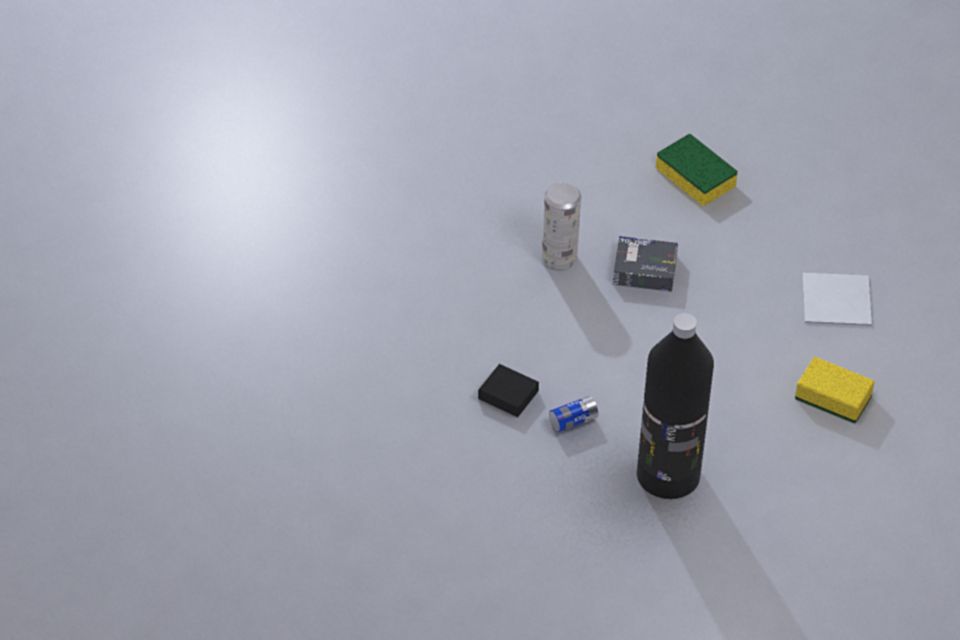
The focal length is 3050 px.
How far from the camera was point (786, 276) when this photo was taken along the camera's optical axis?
445.5cm

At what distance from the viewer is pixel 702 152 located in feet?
15.024

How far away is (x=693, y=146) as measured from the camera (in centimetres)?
458.8

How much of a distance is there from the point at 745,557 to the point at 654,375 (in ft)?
0.962

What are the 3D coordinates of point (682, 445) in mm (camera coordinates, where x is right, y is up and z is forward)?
(271, -168, 4084)

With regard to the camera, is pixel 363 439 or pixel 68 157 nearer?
pixel 363 439

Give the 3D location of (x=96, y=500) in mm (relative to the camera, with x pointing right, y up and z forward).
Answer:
(-520, -245, 4140)

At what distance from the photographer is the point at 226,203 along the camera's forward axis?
4528mm

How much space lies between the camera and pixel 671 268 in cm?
442.0

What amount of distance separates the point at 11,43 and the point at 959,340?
153.6 centimetres

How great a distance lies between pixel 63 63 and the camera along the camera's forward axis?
4.725m

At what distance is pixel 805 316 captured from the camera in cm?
439.6

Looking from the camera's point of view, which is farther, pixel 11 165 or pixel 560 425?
pixel 11 165

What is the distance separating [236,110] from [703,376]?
3.340 ft

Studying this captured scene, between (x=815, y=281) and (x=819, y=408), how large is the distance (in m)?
0.244

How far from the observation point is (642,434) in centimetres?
411.5

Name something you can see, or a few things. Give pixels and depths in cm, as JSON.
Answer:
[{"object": "tile", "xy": [836, 299], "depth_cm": 442.0}, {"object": "battery", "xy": [573, 414], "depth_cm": 422.6}]

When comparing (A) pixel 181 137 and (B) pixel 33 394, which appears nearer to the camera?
(B) pixel 33 394
